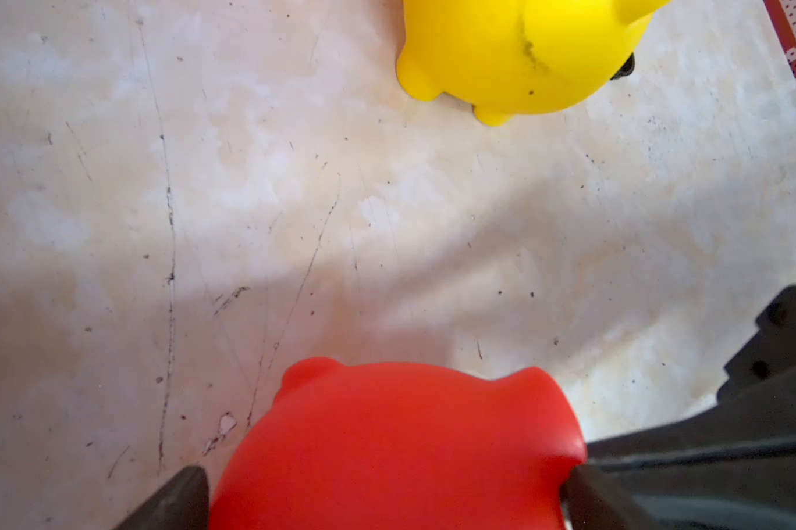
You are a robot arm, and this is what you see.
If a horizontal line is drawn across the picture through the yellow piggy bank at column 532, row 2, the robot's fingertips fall below it.
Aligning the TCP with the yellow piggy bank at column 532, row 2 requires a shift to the right.
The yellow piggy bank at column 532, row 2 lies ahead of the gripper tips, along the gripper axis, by 4.4 inches.
